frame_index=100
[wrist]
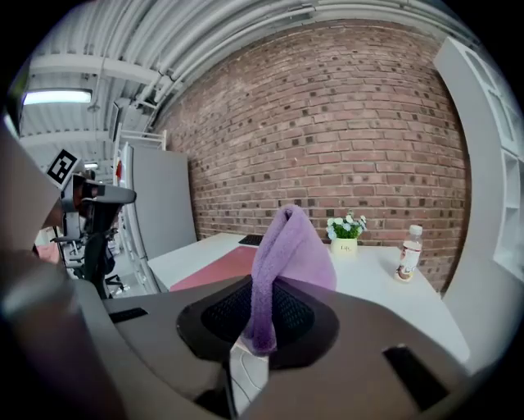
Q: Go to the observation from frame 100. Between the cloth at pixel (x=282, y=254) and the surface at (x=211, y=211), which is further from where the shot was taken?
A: The surface at (x=211, y=211), I'd say.
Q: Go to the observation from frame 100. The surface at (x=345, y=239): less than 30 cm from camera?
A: Nope
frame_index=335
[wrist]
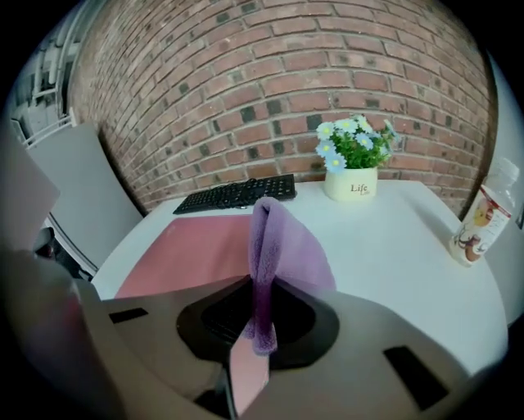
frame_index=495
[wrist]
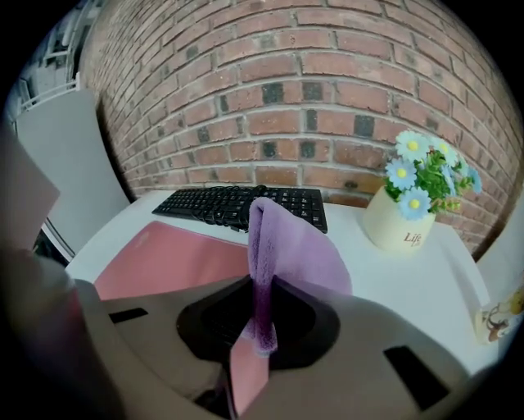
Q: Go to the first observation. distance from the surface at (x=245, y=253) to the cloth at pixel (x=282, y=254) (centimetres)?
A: 55.1 cm or so.
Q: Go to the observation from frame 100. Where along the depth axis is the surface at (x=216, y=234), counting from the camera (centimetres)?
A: The surface at (x=216, y=234) sits about 107.3 cm away.
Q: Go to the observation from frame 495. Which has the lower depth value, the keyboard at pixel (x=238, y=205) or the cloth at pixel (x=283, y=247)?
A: The cloth.
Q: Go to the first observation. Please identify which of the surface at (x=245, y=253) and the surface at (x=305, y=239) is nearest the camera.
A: The surface at (x=305, y=239), I think.
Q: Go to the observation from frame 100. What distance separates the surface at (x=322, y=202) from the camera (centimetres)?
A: 63.7 cm from the camera.
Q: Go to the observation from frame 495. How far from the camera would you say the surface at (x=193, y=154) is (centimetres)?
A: I'd estimate 32.2 cm.
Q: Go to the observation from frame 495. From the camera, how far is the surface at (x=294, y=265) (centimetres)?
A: Around 10.3 cm.
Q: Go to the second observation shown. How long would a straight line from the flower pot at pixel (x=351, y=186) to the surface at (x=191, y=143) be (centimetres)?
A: Around 52.3 cm, point to point.
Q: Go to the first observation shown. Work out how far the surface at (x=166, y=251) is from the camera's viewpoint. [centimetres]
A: Roughly 84.9 cm from the viewpoint.
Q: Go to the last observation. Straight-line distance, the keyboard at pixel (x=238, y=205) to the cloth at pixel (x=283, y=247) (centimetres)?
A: Roughly 16.6 cm in a straight line.
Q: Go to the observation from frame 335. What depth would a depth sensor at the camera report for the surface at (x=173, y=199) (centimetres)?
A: That's 60.2 cm.
